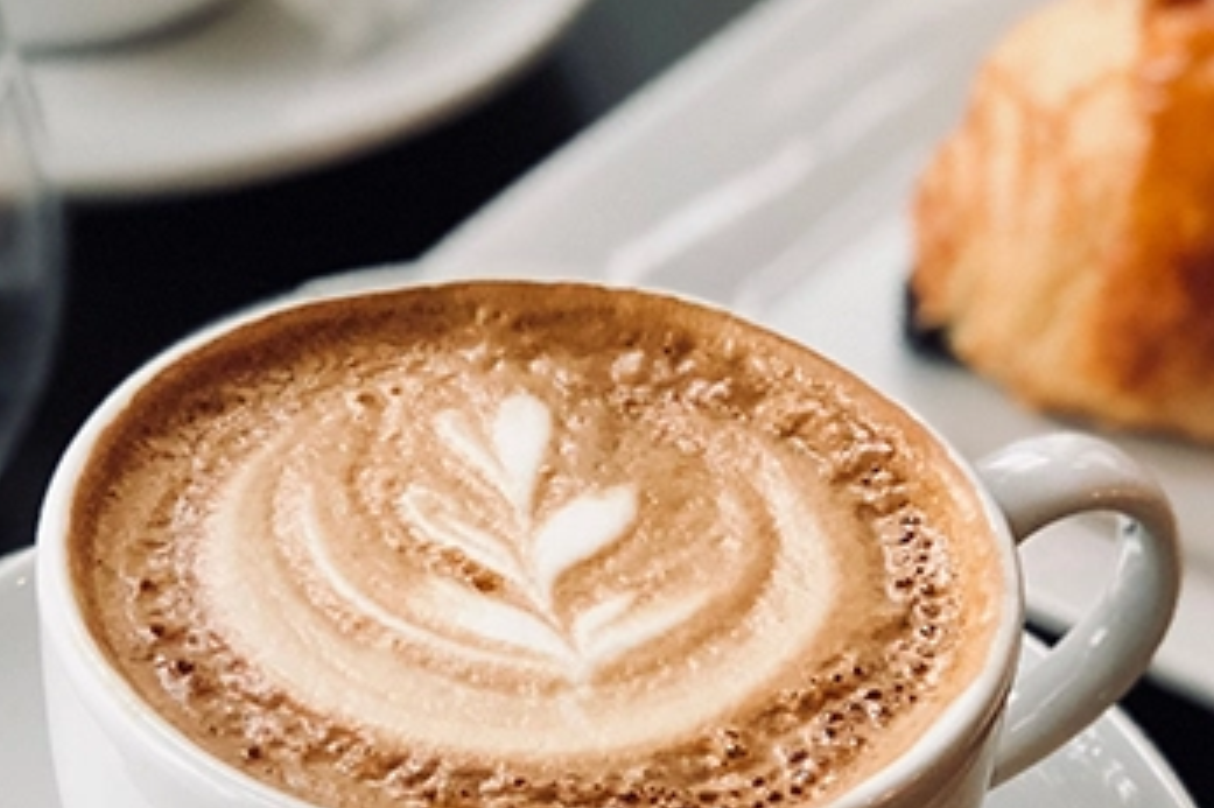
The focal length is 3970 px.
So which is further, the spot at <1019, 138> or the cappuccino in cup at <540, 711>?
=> The spot at <1019, 138>
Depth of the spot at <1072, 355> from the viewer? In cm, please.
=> About 56.2 cm
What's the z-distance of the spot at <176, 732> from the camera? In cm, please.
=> About 38.4 cm
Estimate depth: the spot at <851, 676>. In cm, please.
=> About 40.1 cm
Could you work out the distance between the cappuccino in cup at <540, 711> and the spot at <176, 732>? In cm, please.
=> About 3.7 cm
